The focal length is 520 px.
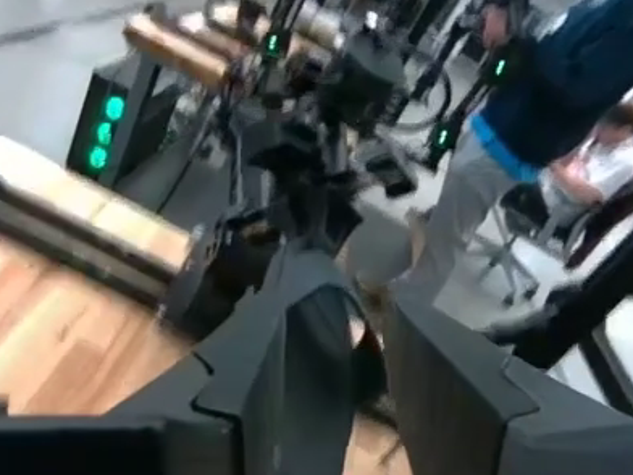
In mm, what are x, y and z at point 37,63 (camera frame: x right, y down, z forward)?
(-1605, -999, 2910)

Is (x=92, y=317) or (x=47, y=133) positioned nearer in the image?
(x=92, y=317)

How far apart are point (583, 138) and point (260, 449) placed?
230.1cm

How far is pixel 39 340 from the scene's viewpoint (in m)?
0.556

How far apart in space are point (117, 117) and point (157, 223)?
1.243 meters

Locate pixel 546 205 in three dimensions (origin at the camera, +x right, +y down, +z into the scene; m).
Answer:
(1.447, -0.200, 3.348)

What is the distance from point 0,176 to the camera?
0.696 metres

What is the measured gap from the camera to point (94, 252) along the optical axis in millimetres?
688

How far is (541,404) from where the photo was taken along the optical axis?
0.207ft

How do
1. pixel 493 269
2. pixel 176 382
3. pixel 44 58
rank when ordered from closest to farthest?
1. pixel 176 382
2. pixel 44 58
3. pixel 493 269

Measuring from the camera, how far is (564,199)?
10.514 ft

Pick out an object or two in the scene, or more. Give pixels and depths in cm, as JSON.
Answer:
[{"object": "table", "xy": [83, 309], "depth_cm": 61.7}]

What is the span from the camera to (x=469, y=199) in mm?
2154

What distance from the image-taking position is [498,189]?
212.6 cm

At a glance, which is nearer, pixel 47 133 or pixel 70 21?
pixel 47 133

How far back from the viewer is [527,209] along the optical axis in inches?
136.57

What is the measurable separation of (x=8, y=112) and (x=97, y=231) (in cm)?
213.3

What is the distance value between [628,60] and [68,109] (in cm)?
253.0
